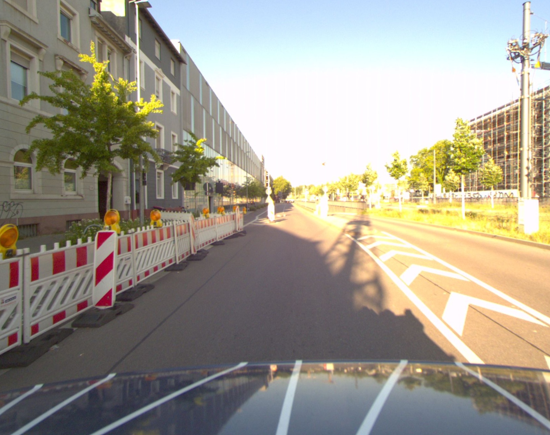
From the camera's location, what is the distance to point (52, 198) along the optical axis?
1433 cm

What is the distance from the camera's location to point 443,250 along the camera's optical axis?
9.18 meters

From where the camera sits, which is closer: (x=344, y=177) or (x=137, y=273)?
(x=137, y=273)

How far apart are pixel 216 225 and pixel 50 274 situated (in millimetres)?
7966

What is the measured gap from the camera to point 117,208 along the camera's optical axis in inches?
804

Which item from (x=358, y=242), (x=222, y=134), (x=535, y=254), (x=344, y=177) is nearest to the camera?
(x=535, y=254)

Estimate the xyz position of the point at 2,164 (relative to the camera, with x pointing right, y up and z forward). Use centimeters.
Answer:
(-971, 193, 1199)

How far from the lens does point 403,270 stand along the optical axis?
6920 mm

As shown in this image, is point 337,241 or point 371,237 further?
point 371,237

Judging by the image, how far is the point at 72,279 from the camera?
14.1 ft

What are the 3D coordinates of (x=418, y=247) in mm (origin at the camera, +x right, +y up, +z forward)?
(4721, -969, 9832)

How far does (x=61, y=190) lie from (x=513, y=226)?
64.3ft

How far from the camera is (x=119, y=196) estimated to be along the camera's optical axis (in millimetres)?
20388

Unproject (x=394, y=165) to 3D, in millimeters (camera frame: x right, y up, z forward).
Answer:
(10800, 4627, 26789)

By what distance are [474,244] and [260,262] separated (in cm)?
728

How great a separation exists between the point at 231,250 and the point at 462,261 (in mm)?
7050

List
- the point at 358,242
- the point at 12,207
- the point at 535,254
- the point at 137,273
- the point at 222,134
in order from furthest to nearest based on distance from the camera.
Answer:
1. the point at 222,134
2. the point at 12,207
3. the point at 358,242
4. the point at 535,254
5. the point at 137,273

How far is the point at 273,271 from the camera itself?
24.5ft

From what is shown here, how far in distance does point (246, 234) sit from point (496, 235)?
10.6m

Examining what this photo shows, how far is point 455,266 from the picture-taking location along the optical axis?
23.4 ft

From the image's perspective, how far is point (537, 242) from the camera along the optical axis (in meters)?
8.97

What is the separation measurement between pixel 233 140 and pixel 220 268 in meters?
55.3

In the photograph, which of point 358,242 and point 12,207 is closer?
point 358,242
